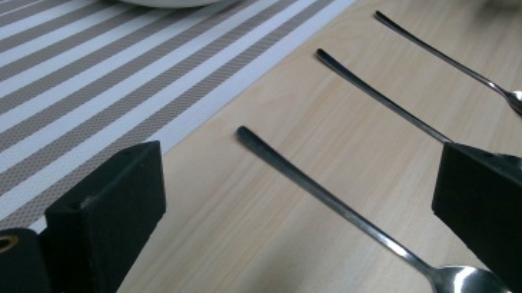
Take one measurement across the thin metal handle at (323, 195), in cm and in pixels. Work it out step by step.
Physical size ≈ 13.3 cm
Endpoints: (238, 131), (427, 274)
Size in pixels = sqrt((427 - 238)^2 + (274 - 131)^2) = 237 px
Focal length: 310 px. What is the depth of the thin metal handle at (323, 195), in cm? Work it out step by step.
Depth = focal length * physical size / size in pixels = 310 * 13.3 / 237 = 17.4 cm
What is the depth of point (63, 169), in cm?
16.1
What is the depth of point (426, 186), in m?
0.198
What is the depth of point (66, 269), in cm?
6.2
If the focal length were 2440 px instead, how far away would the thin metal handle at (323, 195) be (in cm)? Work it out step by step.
Depth = focal length * physical size / size in pixels = 2440 * 13.3 / 237 = 136.9 cm
